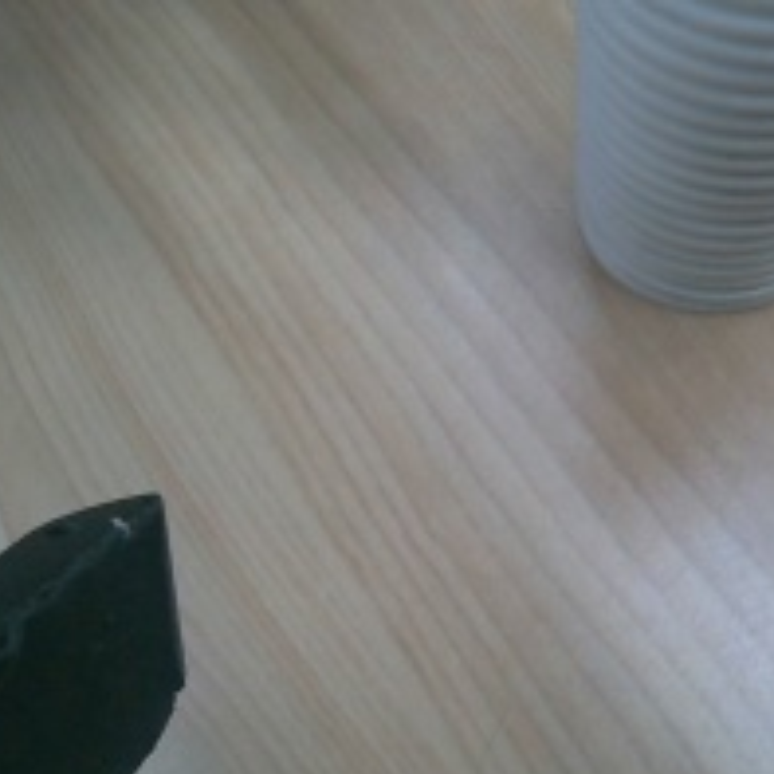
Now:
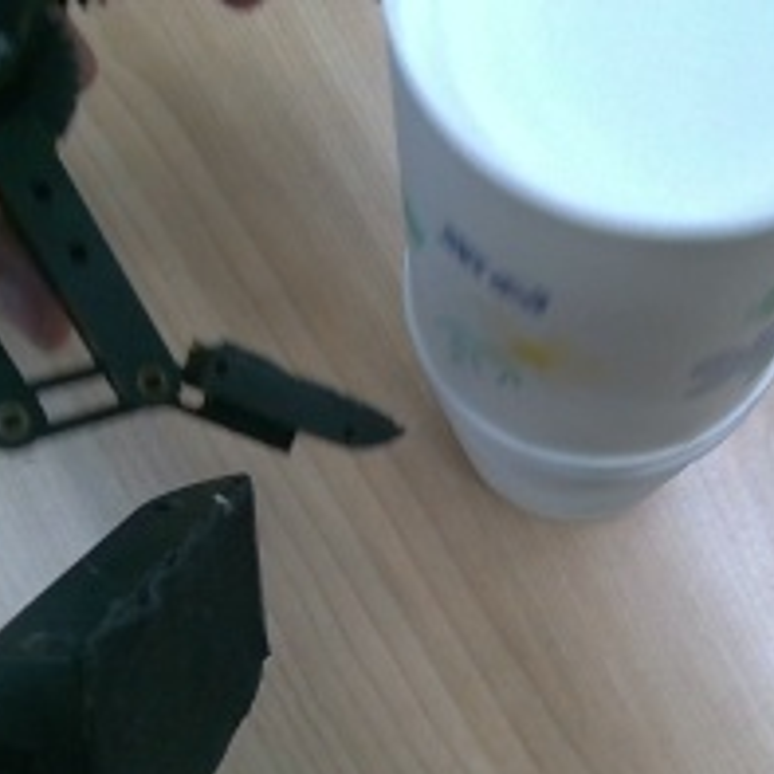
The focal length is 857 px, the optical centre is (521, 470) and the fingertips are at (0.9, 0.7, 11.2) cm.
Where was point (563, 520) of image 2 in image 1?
[712, 312]
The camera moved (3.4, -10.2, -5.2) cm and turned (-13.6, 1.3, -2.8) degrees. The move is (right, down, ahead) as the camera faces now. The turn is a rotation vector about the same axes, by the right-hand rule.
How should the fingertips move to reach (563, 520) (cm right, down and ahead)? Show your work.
In image 1: (712, 312)
Lens distortion: small
Without the rotation = (712, 312) rotated by (13.6, -1.3, 2.8) degrees = (718, 99)
Disparity in y = 99 - 520 = -421 px
Pixels from centre = 99 - 470 = -371 px
Depth = (focal length * move down - pixels from centre * move ahead) / disparity = (857 * (-10.2) - (-371) * (-5.2)) / (-421) = (-8741.4 - 1929.2) / (-421) = -10670.6 / (-421) = 25.3 cm
Right of the camera = (x - centre x) * depth / focal length = (563 - 521) * 25.3 / 857 = 1.2 cm
Down from the camera = (y - centre y) * depth / focal length = (520 - 470) * 25.3 / 857 = 1.5 cm
Offset = (right, down, depth) - fingertips = (1.2, 1.5, 25.3) - (0.9, 0.7, 11.2) = (0.3, 0.8, 14.1) cm
If I closed now, would that point be between the fingertips? no
